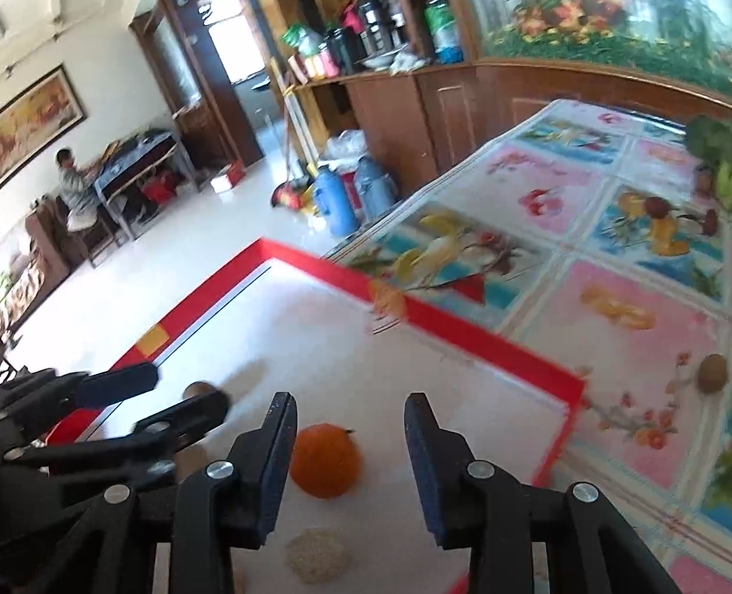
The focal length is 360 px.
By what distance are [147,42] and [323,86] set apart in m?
3.35

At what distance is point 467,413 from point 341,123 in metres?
2.03

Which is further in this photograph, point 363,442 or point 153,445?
point 363,442

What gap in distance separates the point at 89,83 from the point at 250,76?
7.047 feet

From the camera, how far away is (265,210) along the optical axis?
7.468 feet

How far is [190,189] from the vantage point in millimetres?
3305

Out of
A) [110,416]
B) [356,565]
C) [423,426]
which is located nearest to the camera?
[423,426]

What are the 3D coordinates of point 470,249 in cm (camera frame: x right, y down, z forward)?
(7.8, -3.6, 26.1)

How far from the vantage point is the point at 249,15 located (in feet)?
4.98

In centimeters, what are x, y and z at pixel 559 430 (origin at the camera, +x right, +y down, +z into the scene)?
(9.0, 6.1, 14.0)

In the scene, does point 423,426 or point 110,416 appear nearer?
point 423,426

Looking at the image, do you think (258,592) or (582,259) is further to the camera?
(582,259)

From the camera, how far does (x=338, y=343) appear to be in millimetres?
214

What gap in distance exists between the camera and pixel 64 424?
0.19m

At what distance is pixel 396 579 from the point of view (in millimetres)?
112

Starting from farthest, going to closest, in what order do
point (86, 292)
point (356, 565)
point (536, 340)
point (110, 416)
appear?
point (86, 292), point (110, 416), point (536, 340), point (356, 565)

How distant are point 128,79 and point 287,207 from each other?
11.287 ft

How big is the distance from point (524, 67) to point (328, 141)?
3.725ft

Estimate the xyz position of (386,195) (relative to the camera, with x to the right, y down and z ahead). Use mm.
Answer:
(96, -457, 1576)

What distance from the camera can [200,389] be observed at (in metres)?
0.19

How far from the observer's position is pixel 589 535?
4.9 cm

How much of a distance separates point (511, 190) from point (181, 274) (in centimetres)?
210.6

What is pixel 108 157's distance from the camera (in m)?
2.95
